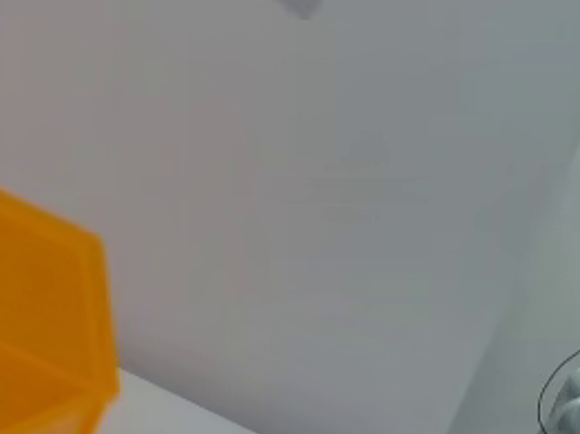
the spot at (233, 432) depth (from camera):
824 millimeters
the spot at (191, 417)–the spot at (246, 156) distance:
169 millimeters
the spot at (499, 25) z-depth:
830 millimeters
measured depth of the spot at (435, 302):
855 millimeters
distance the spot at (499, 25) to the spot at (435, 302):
179 millimeters
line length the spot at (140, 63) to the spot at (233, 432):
241 millimeters
